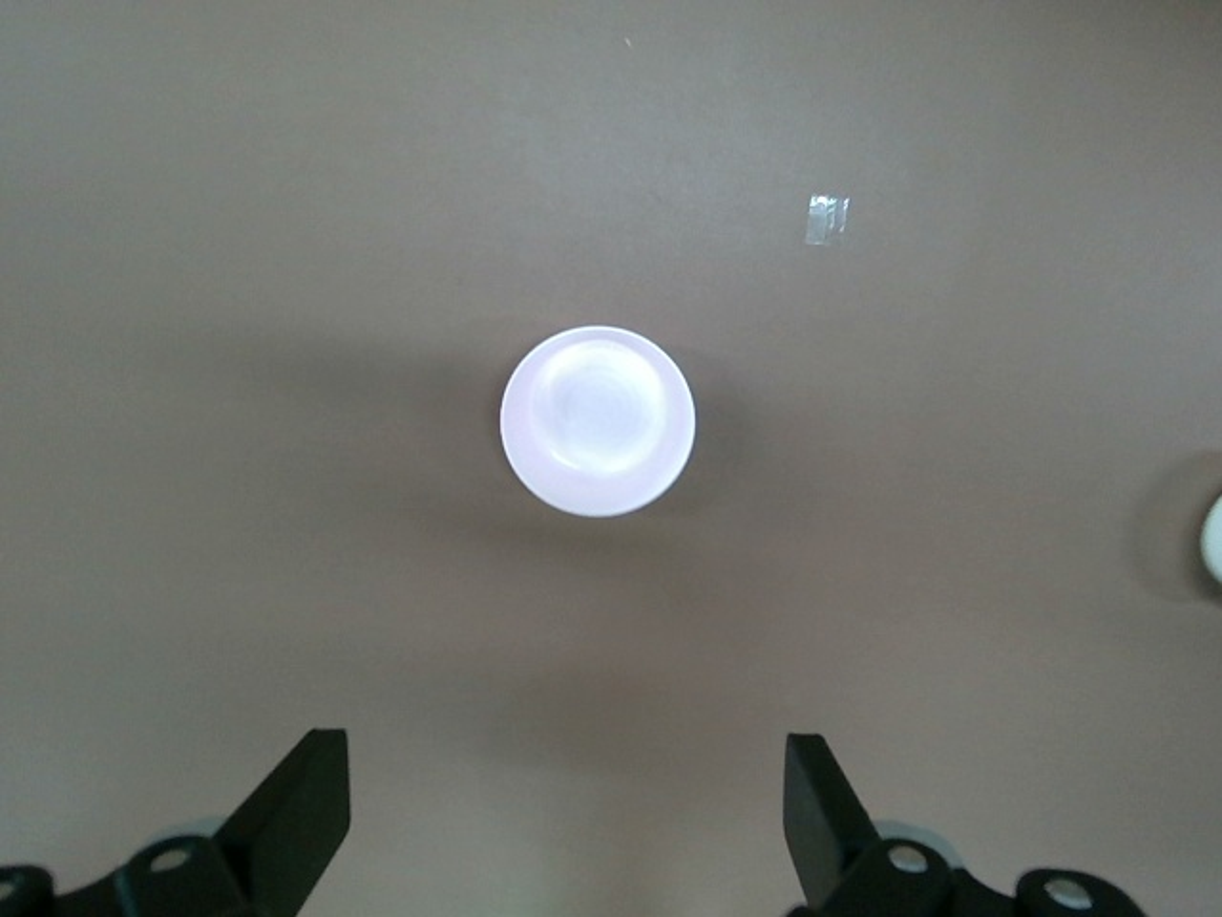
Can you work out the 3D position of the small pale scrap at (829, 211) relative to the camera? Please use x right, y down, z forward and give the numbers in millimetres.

(136, -163, 470)

